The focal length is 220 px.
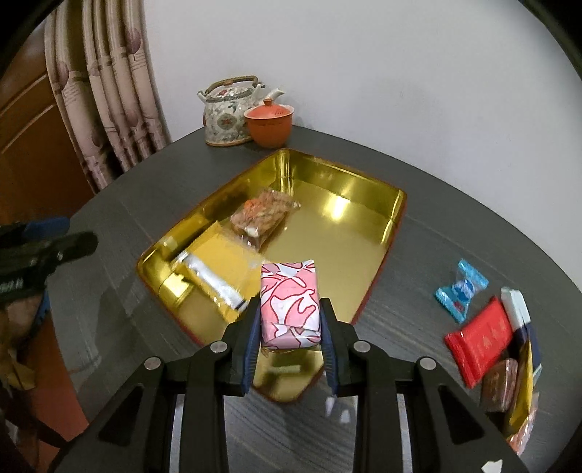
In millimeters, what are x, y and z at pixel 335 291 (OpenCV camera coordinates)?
(43, 42, 202)

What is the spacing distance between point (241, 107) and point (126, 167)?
0.738 m

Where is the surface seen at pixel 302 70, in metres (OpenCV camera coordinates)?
(0.028, -0.354, 0.349)

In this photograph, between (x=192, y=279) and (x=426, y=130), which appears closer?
(x=192, y=279)

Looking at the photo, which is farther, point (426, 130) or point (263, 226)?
point (426, 130)

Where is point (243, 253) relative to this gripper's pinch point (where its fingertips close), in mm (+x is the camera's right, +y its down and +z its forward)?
(-44, -30, 80)

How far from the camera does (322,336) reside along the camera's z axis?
0.096 metres

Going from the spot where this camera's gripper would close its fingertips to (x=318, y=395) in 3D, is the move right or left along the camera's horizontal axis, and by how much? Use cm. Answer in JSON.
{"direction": "right", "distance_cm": 2.2}

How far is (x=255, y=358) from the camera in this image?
0.279 ft

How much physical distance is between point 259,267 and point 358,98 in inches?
13.91

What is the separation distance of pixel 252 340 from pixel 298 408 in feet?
0.341

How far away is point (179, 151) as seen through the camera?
0.406 metres

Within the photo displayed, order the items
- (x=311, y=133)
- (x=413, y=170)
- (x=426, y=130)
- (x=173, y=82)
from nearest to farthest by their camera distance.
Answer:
1. (x=426, y=130)
2. (x=413, y=170)
3. (x=311, y=133)
4. (x=173, y=82)

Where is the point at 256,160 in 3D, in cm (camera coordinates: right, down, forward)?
(-5.5, -14.5, 35.6)

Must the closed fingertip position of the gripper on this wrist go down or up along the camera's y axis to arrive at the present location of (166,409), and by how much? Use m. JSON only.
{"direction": "down", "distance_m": 0.017}

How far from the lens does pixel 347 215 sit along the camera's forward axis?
26.3 centimetres

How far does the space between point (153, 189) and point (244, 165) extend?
16.4 centimetres

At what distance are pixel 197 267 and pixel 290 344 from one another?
13.0 cm

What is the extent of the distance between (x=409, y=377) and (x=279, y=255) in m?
0.180

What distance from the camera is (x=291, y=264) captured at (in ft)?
0.392

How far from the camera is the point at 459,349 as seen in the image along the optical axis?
0.481 feet

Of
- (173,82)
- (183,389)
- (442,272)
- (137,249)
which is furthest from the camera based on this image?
(173,82)

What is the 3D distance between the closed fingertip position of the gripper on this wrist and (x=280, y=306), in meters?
0.027

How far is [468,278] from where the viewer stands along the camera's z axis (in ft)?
0.573

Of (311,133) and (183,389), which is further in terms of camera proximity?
(311,133)

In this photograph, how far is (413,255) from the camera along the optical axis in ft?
0.743

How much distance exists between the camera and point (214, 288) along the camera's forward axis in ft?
0.594
